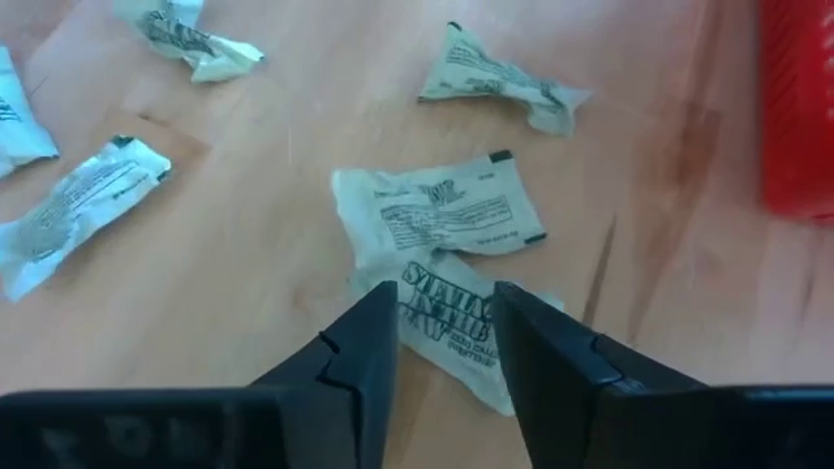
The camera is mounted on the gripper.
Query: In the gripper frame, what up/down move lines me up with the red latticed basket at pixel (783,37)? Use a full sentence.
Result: The up/down move of the end effector in its own frame that lines it up with the red latticed basket at pixel (783,37) is 6.6 centimeters up.
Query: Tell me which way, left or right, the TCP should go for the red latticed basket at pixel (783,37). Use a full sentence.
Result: Relative to the gripper, the red latticed basket at pixel (783,37) is on the right.
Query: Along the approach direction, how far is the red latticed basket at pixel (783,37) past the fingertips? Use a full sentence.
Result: Along the gripper's pointing direction, the red latticed basket at pixel (783,37) lies ahead of the fingertips by 4.7 centimeters.
